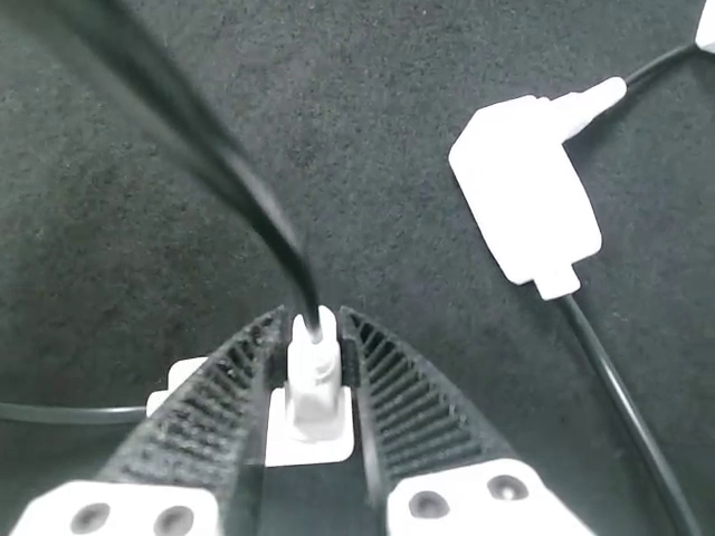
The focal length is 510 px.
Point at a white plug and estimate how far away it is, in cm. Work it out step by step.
Pixel: (517, 178)
Opposite edges: (511, 282), (541, 99)
Size in the image = √((541 − 511)² + (282 − 99)²) = 185 px
True size ≈ 5.3 cm
Depth = focal length × true size / size in the image = 510 × 5.3 / 185 = 14.6 cm
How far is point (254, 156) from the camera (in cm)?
17.1
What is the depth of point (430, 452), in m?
0.085
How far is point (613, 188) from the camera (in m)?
0.163
